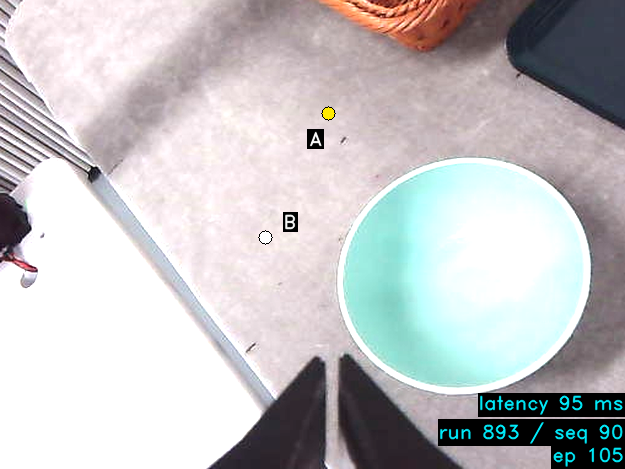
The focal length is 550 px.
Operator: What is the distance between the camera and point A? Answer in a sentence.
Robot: The range from the camera to point A is 41.1 cm.
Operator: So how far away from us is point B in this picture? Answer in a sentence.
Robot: The distance between the camera and point B comes out to 39.0 cm.
